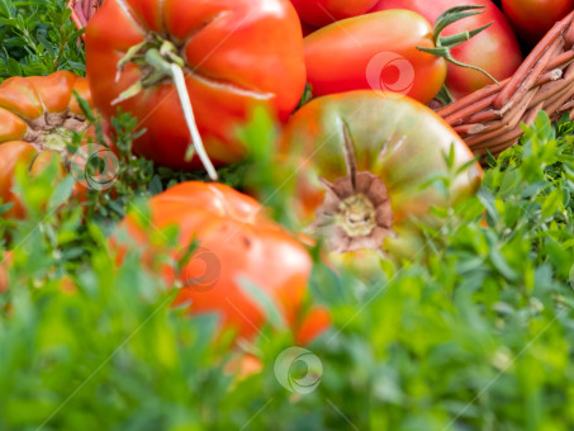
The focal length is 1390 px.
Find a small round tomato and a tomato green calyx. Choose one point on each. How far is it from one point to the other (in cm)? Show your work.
Small round tomato: pixel (194, 55), depth ≈ 52.8 cm
Tomato green calyx: pixel (162, 71), depth ≈ 52.7 cm
Gap in the image plane ≈ 1.4 cm
Depth gap = 52.8 − 52.7 = 0.1 cm
Total distance = √(gap in the image plane² + depth gap²) = √(1.4² + 0.1²) = 1.4 cm
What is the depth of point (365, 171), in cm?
52.1
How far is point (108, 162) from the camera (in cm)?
52.1
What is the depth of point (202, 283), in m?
0.457
